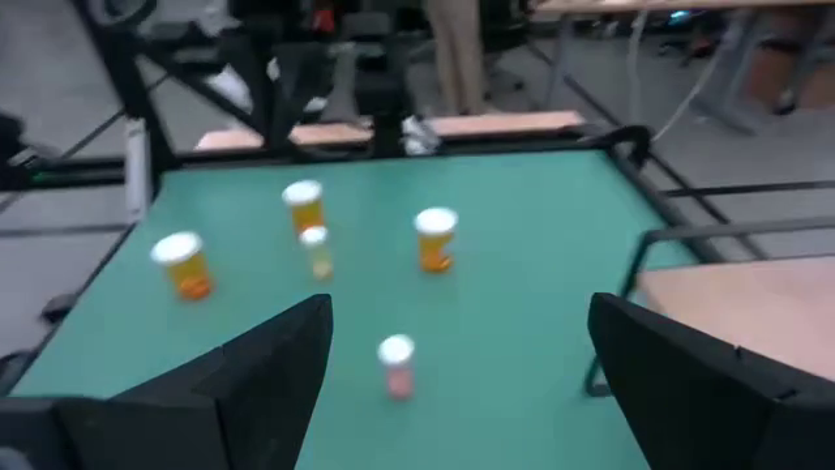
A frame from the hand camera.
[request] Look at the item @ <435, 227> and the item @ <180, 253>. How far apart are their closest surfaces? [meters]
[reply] ~0.232 meters
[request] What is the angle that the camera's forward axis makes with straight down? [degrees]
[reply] ~50°
